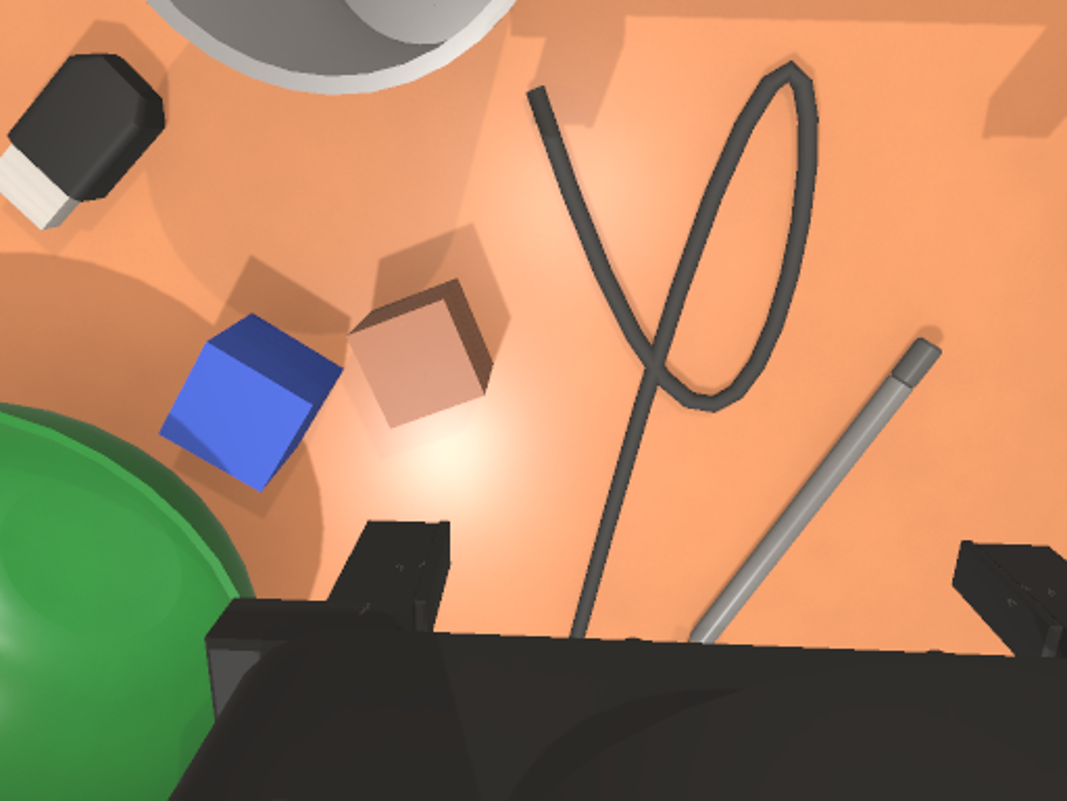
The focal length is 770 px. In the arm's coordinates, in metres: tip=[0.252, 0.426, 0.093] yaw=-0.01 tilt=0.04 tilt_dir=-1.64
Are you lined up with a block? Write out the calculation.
Block: at (422, 353)
Where the gripper would land: (640, 360)
Offset right in the image ≈ -0.065 m
Offset up in the image ≈ 0.007 m
Image right, in the arm's axes = (cos(yaw), sin(yaw)) = (cos(-0.01), sin(-0.01)) = (1.000, -0.010)
Image up, in the arm's axes = (-sin(yaw), cos(yaw)) = (0.010, 1.000)
Move = offset right × image right + offset up × image up = -0.065 × (1.000, -0.010) + 0.007 × (0.010, 1.000) = (-0.065, 0.008) m
Target = tip + move = (0.252, 0.426) + (-0.065, 0.008) = (0.187, 0.434) m
Distance to move = √((-0.065)² + 0.008²) = 0.065 m
Lined up (within 0.02 m)? 0.065 ≥ 0.02, so no
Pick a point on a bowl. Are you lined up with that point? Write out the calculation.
Bowl: at (103, 614)
Where the gripper would land: (640, 360)
Offset right in the image ≈ -0.192 m
Offset up in the image ≈ -0.105 m
Image right, in the arm's axes = (cos(yaw), sin(yaw)) = (cos(-0.01), sin(-0.01)) = (1.000, -0.010)
Image up, in the arm's axes = (-sin(yaw), cos(yaw)) = (0.010, 1.000)
Move = offset right × image right + offset up × image up = -0.192 × (1.000, -0.010) + (-0.105) × (0.010, 1.000) = (-0.193, -0.103) m
Target = tip + move = (0.252, 0.426) + (-0.193, -0.103) = (0.059, 0.323) m
Distance to move = √((-0.193)² + (-0.103)²) = 0.219 m
Lined up (within 0.02 m)? 0.219 ≥ 0.02, so no
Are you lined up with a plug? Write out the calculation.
Plug: at (80, 136)
Where the gripper would land: (640, 360)
Offset right in the image ≈ -0.161 m
Offset up in the image ≈ 0.063 m
Image right, in the arm's axes = (cos(yaw), sin(yaw)) = (cos(-0.01), sin(-0.01)) = (1.000, -0.010)
Image up, in the arm's axes = (-sin(yaw), cos(yaw)) = (0.010, 1.000)
Move = offset right × image right + offset up × image up = -0.161 × (1.000, -0.010) + 0.063 × (0.010, 1.000) = (-0.160, 0.065) m
Target = tip + move = (0.252, 0.426) + (-0.160, 0.065) = (0.092, 0.491) m
Distance to move = √((-0.160)² + 0.065²) = 0.173 m
Lined up (within 0.02 m)? 0.173 ≥ 0.02, so no
